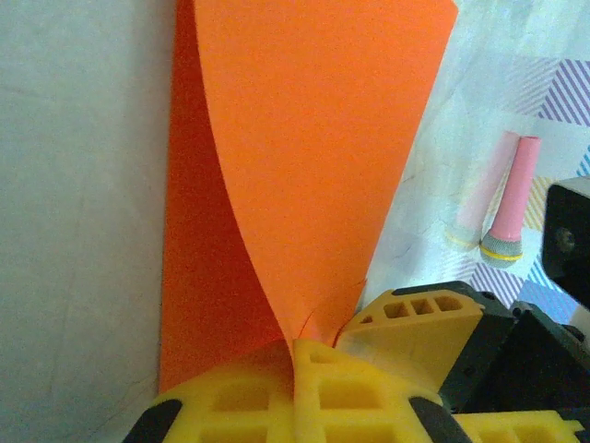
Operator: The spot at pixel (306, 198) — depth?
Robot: 3.8 inches
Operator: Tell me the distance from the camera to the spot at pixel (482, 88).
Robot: 8.0 inches
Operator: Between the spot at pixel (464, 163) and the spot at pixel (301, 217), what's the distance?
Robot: 7.1 inches
